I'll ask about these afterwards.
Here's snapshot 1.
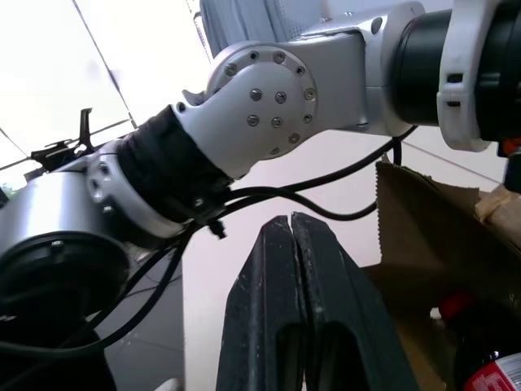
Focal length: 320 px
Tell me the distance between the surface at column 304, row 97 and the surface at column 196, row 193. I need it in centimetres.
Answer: 7.2 cm
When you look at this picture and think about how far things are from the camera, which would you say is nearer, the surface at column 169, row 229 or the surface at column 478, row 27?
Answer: The surface at column 478, row 27
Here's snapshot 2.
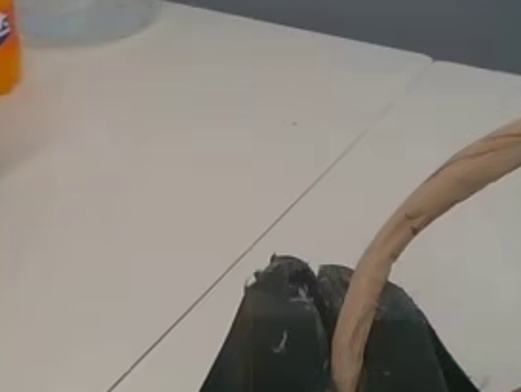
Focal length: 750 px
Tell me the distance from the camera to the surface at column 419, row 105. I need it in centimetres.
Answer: 56.7 cm
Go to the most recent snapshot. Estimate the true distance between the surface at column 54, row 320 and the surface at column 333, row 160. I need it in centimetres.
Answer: 21.5 cm
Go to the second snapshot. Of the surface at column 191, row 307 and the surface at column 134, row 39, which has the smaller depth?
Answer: The surface at column 191, row 307
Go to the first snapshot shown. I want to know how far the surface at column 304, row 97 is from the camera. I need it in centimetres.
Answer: 15.5 cm
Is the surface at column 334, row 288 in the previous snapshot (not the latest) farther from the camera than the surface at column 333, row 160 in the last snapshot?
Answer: No
